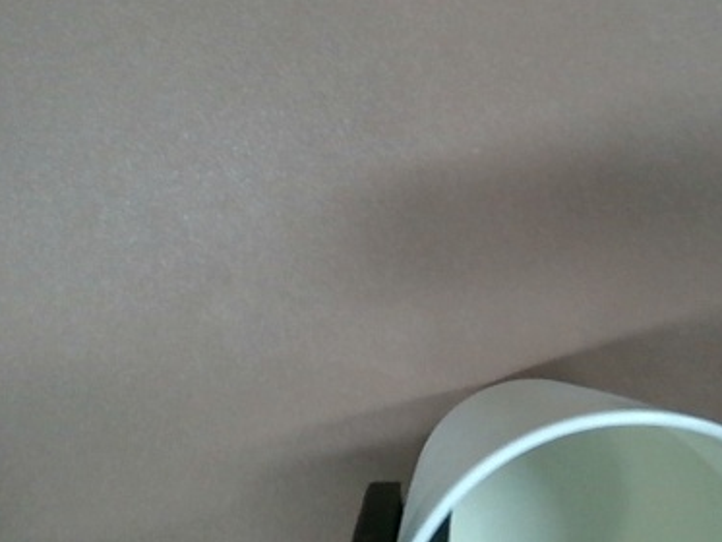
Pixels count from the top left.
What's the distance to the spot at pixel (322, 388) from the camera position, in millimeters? 196 millimeters
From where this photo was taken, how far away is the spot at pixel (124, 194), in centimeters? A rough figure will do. 20 centimeters
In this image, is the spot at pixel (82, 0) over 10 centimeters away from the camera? yes
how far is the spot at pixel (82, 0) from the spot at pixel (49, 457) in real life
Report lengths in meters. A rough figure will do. 0.12 meters
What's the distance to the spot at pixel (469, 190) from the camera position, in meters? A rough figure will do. 0.19 meters
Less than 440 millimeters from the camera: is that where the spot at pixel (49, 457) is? yes
